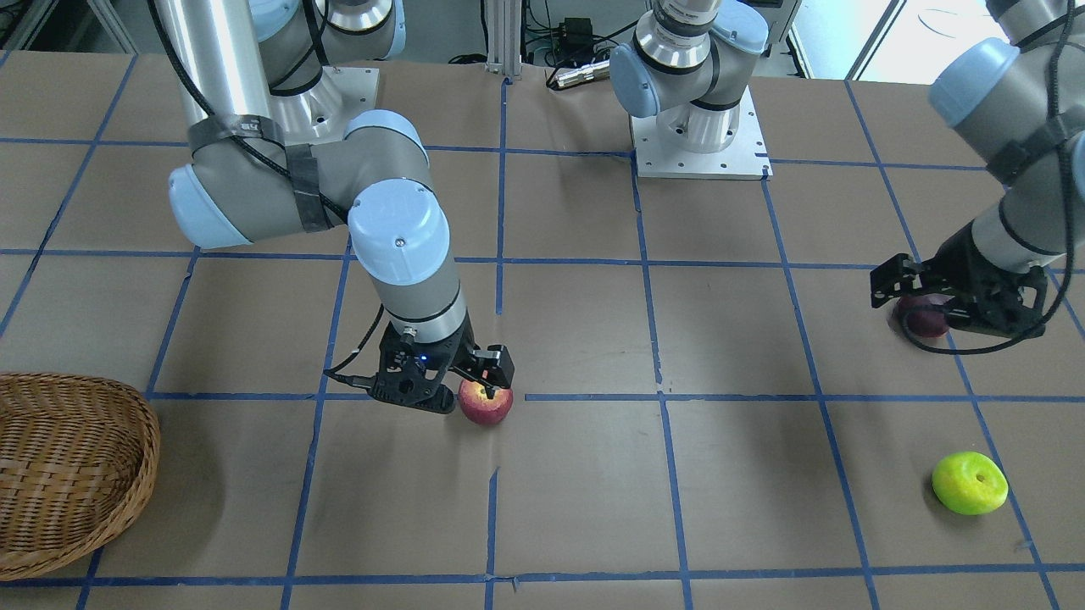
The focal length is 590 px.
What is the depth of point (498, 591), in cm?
72.4
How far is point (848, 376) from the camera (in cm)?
89.8
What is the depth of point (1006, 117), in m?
0.511
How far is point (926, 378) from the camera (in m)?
0.902
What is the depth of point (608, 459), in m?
0.813
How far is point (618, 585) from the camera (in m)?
0.737
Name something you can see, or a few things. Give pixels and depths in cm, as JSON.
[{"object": "woven wicker basket", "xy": [79, 453], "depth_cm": 76.8}, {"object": "black power adapter", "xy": [577, 37], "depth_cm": 222.9}, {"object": "aluminium frame post", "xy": [503, 16], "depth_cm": 108.6}]
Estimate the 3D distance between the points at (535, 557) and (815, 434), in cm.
43.6
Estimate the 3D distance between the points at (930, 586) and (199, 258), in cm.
114.6
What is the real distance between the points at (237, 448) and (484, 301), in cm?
40.2
